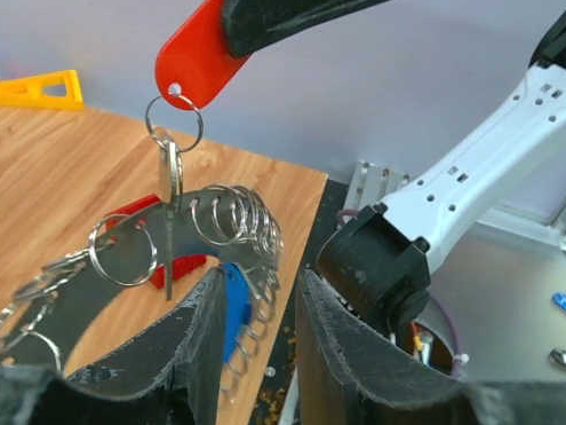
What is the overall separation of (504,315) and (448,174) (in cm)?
23.5

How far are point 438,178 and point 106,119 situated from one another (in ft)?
1.63

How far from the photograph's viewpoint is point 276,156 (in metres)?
0.76

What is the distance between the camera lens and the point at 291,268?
55.7 cm

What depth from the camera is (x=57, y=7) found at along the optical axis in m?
0.71

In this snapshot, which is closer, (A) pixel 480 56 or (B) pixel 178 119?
(A) pixel 480 56

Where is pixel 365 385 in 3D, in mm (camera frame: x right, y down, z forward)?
(11, 24, 67)

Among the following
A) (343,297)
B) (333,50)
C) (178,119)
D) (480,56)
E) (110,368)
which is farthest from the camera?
(178,119)

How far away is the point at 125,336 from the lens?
1.491ft

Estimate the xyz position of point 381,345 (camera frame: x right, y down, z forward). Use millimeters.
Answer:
(18, 24, 91)

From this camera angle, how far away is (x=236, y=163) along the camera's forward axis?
68.4 cm

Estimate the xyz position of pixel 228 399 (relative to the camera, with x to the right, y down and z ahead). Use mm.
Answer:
(-48, 162, 426)

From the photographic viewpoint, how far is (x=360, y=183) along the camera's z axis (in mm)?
702

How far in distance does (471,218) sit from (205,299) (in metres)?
0.34

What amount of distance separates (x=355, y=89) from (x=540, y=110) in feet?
0.98

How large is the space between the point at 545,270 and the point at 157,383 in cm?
65.8

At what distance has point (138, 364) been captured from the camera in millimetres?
77

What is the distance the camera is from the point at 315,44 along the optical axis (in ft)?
2.12

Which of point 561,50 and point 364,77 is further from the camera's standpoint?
point 364,77

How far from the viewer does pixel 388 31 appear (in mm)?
614

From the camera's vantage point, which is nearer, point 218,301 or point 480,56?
point 218,301

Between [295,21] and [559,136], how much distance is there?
33.7cm

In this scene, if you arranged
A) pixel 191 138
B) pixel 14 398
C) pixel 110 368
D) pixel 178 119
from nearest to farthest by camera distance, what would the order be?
pixel 14 398, pixel 110 368, pixel 191 138, pixel 178 119
